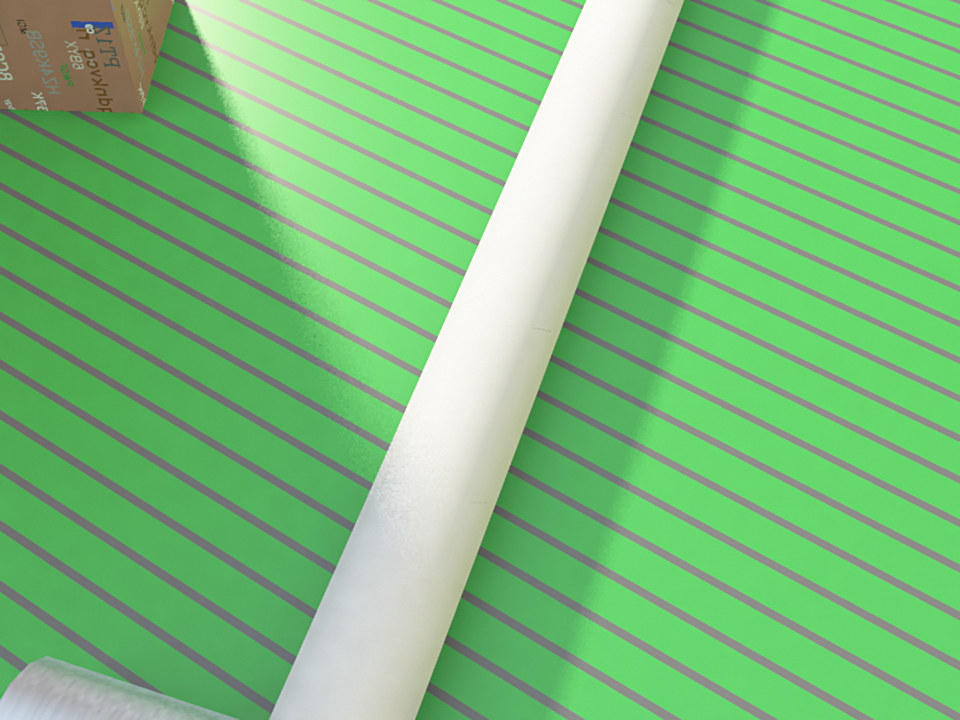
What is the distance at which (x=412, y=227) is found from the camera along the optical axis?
33.1 cm

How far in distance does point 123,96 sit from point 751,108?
0.550ft

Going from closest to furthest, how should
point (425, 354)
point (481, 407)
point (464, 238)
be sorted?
point (481, 407), point (425, 354), point (464, 238)

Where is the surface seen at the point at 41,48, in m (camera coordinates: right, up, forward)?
(-0.112, 0.080, 0.338)

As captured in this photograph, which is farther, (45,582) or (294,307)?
(294,307)

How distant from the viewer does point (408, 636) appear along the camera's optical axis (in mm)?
241

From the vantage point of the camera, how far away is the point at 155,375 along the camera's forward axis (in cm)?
30.4

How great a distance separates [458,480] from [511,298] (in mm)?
46

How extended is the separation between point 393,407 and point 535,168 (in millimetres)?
65

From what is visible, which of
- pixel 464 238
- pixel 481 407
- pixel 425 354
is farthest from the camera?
pixel 464 238

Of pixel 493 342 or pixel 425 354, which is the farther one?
pixel 425 354

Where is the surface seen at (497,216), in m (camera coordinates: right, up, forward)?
(0.004, 0.033, 0.304)

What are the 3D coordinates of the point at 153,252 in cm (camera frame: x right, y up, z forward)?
(-8.1, 2.7, 32.7)

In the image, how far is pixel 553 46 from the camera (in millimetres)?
371

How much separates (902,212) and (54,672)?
226 millimetres

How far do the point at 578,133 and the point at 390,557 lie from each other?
4.71 inches

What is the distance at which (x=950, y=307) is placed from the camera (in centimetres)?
31.5

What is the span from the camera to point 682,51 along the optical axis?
14.55 inches

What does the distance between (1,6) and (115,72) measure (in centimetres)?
3.1

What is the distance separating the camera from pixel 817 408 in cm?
29.8

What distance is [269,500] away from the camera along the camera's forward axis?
28.4cm

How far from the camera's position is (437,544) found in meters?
0.251
